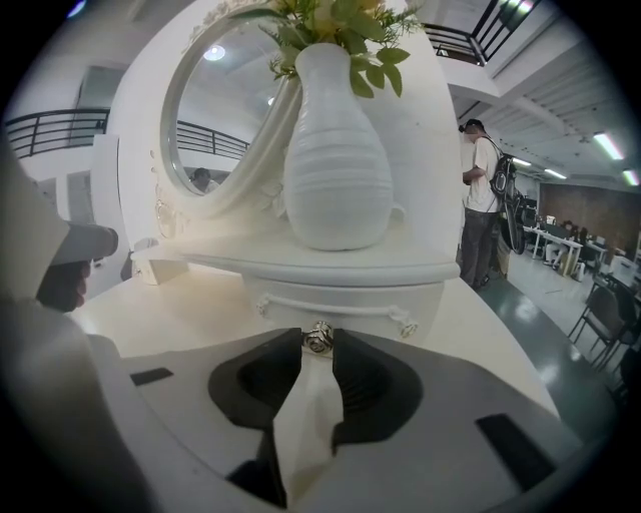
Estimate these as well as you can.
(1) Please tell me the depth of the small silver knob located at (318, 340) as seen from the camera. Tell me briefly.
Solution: 105 mm.
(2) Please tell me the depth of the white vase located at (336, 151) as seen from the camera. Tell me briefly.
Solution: 91 mm.
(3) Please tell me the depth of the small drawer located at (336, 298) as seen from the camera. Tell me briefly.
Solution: 105 mm.
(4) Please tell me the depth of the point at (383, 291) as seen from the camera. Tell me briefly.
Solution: 100 mm.
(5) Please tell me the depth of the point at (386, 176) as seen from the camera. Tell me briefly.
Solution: 100 mm.
